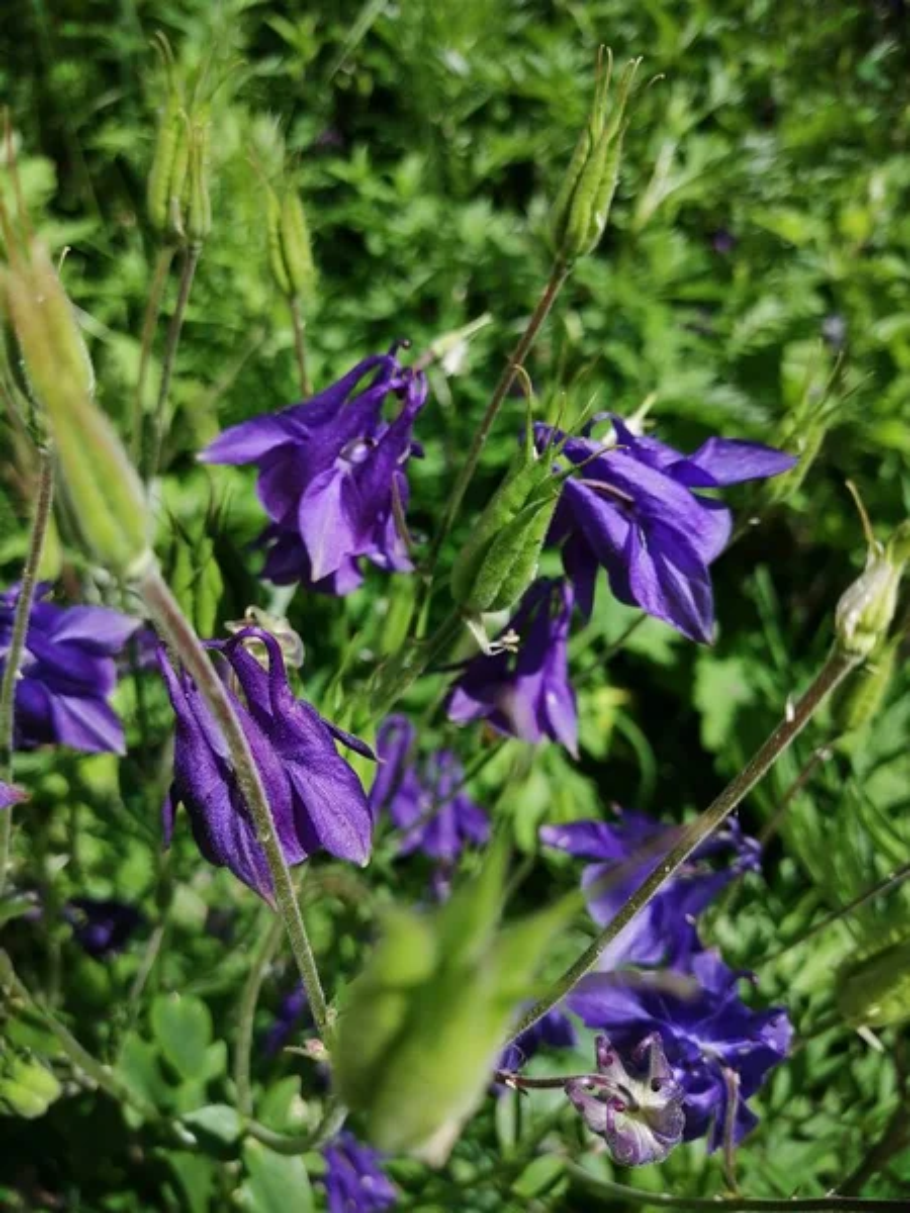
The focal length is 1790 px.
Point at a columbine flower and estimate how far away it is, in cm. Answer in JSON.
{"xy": [282, 769], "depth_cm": 26.3}
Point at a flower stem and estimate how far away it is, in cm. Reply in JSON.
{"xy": [243, 779], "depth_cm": 22.8}
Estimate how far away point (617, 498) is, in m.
0.298
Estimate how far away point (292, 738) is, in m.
0.264
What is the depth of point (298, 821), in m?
0.265
